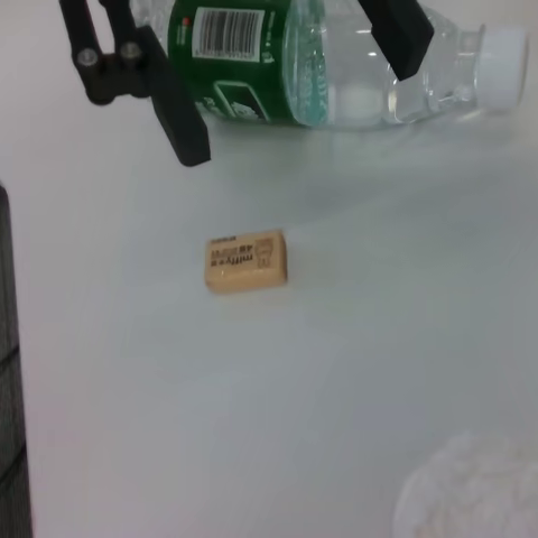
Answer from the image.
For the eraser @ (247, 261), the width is 2 centimetres.
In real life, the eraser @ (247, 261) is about 3 centimetres long.
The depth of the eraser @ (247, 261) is 28 centimetres.
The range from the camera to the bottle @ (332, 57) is 29 centimetres.
